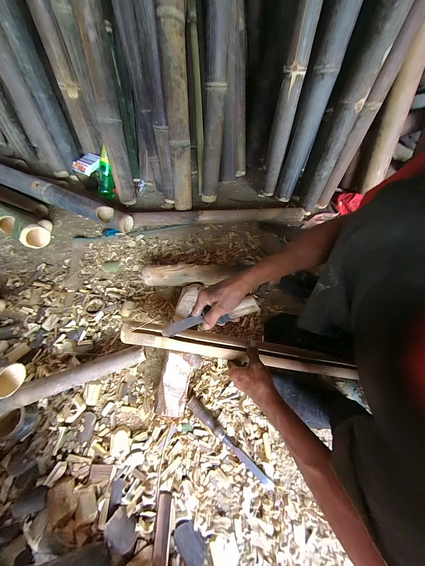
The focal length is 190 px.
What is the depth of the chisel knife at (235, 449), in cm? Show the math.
Opposite edges: (189, 398), (271, 489)
Actual size across the view ≈ 28.2 cm
Size in the image = √((271 − 189)² + (489 − 398)²) = 122 px
Distance = focal length × actual size / size in the image = 190 × 28.2 / 122 = 43.9 cm
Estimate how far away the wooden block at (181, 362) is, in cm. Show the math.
Opposite edges: (198, 284), (171, 418)
Actual size across the view ≈ 37.1 cm
Size in the image = √((198 − 171)² + (418 − 284)²) = 137 px
Distance = focal length × actual size / size in the image = 190 × 37.1 / 137 = 51.5 cm
